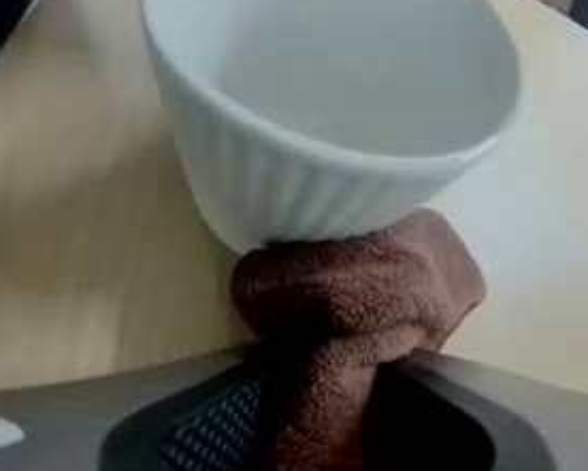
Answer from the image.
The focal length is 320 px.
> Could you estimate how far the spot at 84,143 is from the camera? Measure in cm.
13.8 cm, roughly.
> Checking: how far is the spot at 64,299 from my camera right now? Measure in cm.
That's 12.2 cm.
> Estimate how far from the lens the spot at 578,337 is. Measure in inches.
About 6.3 in.
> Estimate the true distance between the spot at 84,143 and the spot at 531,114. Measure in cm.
It comes to 30.4 cm.
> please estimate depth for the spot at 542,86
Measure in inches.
Roughly 8.5 in from the viewpoint.
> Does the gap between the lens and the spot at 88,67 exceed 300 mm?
no
